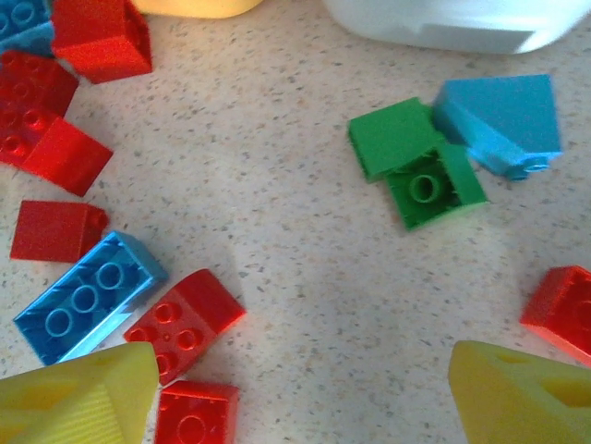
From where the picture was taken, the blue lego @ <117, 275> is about 18 cm away.
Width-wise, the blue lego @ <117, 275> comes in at 4 cm.
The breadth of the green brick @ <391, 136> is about 4 cm.
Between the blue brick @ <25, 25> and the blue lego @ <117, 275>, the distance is 15 cm.
